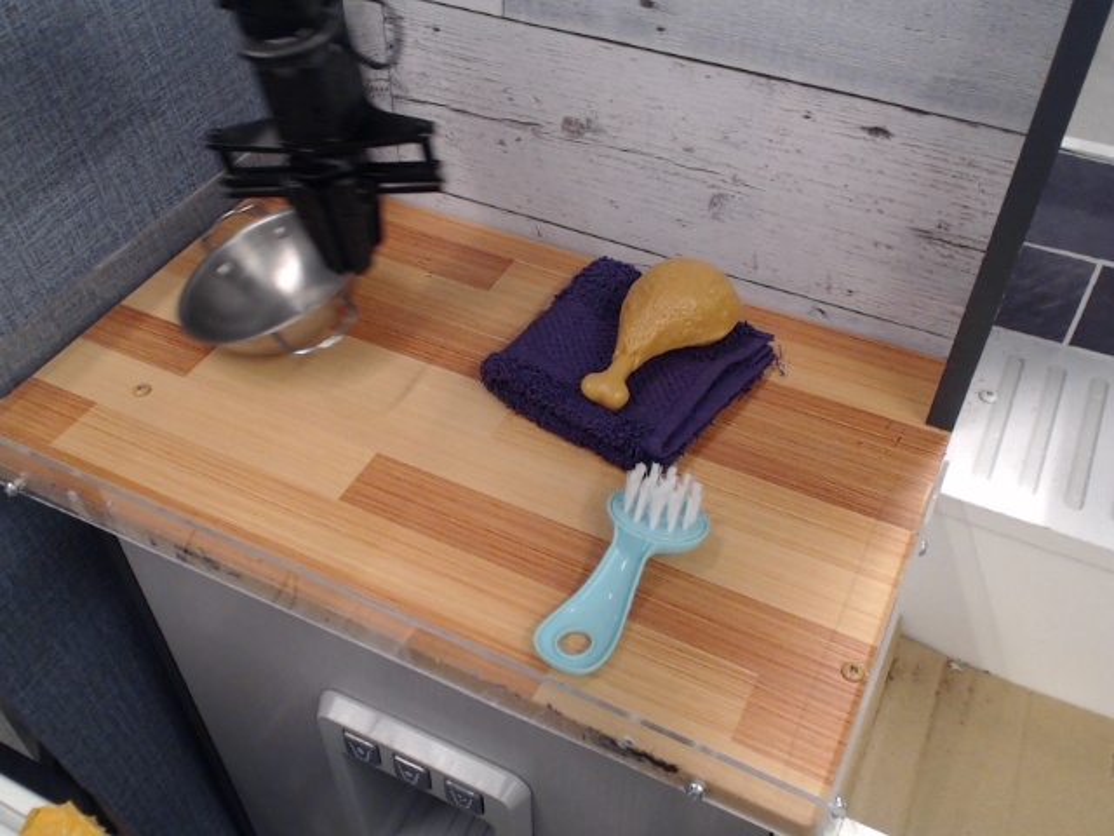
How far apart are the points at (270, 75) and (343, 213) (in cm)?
6.6
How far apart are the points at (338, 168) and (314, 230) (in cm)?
3.0
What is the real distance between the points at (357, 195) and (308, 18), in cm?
7.6
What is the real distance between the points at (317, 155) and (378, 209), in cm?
5.0
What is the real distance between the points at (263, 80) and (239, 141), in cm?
3.9
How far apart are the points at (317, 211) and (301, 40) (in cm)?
7.9
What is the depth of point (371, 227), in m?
0.47
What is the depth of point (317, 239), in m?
0.48
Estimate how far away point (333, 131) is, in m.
0.44
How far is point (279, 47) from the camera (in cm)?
41.1
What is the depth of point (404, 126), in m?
0.45
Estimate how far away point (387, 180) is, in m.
0.46
